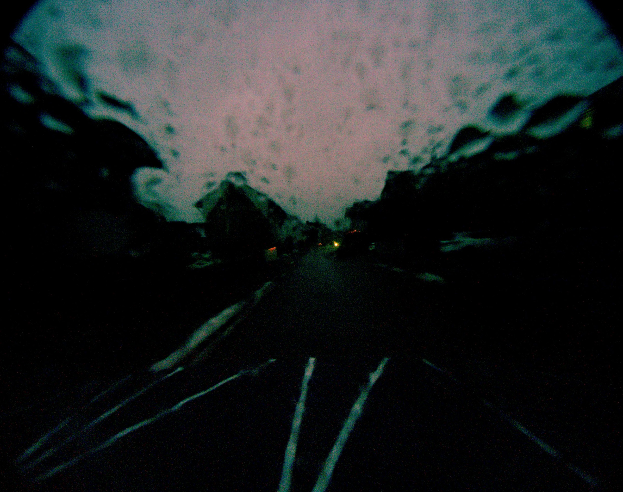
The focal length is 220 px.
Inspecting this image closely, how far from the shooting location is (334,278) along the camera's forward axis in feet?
36.4

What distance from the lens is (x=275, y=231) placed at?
109ft

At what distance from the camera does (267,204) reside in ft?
93.8

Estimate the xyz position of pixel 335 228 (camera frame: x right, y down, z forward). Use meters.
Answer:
(4.78, -4.22, 45.80)

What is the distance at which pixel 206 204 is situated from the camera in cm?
2842

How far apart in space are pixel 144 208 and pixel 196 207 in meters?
21.5

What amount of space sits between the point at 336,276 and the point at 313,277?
4.06ft

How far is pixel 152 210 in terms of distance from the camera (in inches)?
366

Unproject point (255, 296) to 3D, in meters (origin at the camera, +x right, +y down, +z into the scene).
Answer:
(-1.83, 1.53, 7.06)

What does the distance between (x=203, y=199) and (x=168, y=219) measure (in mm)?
20237

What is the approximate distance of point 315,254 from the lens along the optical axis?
38.0 metres

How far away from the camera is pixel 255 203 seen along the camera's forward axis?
93.6ft

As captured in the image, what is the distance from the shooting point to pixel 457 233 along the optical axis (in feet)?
52.1

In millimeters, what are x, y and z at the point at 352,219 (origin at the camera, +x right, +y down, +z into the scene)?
(11143, -8092, 61380)

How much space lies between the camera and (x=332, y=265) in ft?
57.5
